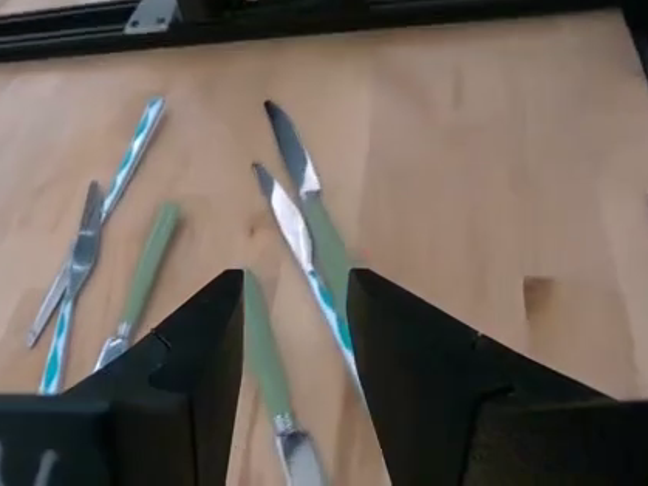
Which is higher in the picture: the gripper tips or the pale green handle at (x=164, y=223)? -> the pale green handle at (x=164, y=223)
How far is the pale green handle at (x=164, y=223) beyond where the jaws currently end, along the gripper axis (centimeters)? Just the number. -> 24.7
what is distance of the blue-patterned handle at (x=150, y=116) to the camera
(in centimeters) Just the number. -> 45.1
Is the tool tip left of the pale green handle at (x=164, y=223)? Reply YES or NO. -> NO
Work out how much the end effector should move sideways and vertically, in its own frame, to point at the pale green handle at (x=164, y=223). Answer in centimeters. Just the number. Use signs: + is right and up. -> (-7.4, -7.7)
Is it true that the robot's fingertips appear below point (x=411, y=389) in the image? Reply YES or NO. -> NO
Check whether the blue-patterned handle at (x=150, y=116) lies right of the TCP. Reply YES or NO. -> NO
